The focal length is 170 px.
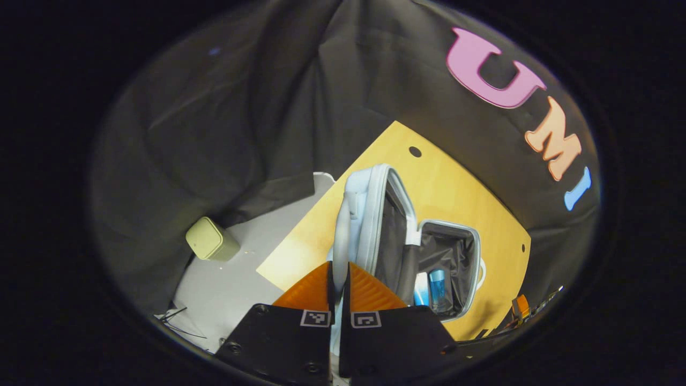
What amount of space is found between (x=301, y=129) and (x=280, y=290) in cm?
103.7

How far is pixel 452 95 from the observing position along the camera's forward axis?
1.290ft

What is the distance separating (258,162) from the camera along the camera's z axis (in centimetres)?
72.7

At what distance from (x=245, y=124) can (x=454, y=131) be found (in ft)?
2.51

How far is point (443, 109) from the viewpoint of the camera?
46.9cm

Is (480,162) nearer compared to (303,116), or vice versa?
(480,162)

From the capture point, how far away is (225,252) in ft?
2.39

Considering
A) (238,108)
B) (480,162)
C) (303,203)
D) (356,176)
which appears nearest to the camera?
(356,176)

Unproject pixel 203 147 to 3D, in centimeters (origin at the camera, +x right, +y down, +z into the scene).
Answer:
(-41.8, -16.4, 36.8)

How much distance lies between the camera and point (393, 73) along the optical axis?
0.46 m

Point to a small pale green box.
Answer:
(212, 239)

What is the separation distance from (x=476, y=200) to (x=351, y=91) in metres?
0.73

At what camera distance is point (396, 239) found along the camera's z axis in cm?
34.1

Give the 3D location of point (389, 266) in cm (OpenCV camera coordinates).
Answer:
(9.3, 16.0, 30.9)

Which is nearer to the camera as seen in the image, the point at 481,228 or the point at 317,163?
the point at 481,228

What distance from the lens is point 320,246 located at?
35.5 cm

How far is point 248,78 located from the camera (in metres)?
0.33

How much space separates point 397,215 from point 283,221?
35.26 inches
